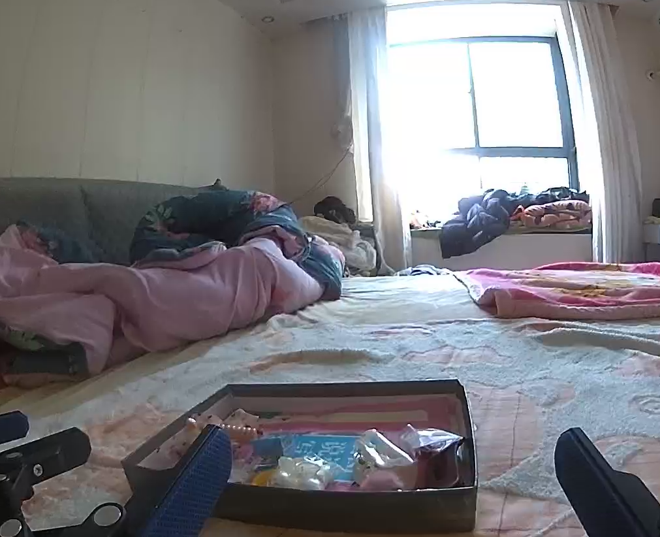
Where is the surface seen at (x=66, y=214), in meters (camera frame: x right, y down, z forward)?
(-1.021, -0.238, 1.297)

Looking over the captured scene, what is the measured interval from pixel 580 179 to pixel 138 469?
371.0 cm

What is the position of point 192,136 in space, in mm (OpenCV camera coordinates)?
(-886, -845, 2363)

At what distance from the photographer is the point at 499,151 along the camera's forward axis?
321.4cm

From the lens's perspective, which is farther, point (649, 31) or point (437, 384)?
point (649, 31)

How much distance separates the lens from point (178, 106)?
2226mm

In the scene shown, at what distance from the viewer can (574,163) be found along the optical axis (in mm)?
3018

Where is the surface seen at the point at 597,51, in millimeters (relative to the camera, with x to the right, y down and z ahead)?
(1921, -1773, 2244)

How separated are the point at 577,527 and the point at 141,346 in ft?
2.939

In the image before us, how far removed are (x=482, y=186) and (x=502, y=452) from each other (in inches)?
130.07

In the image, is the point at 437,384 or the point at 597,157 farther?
the point at 597,157

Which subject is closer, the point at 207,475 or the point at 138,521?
the point at 138,521

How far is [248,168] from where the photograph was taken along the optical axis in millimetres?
2938

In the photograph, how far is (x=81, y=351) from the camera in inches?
28.44

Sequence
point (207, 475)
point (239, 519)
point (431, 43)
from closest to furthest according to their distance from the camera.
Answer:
1. point (207, 475)
2. point (239, 519)
3. point (431, 43)

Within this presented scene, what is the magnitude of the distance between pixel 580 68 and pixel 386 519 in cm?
336.4

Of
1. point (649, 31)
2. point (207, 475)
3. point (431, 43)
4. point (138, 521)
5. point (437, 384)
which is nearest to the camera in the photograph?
point (138, 521)

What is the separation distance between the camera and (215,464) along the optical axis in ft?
0.325

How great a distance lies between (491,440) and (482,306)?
66.4 centimetres

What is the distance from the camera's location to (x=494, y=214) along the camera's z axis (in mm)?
2776

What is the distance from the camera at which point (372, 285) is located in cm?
166.6

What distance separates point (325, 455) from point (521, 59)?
3.890 metres

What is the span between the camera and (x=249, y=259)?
3.527 feet
